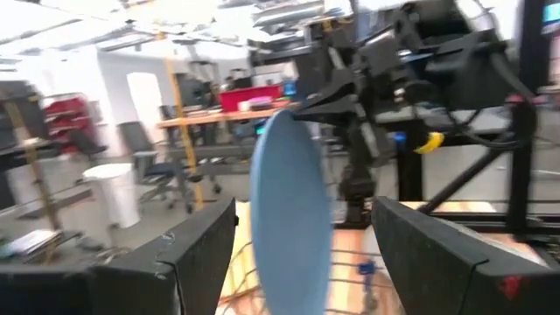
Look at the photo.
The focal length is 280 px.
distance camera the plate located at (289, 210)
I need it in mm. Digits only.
304
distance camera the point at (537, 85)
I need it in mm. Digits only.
558
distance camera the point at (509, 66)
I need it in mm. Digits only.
281
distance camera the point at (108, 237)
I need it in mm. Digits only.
2782
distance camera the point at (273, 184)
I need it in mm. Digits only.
277
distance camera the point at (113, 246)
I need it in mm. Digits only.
2571
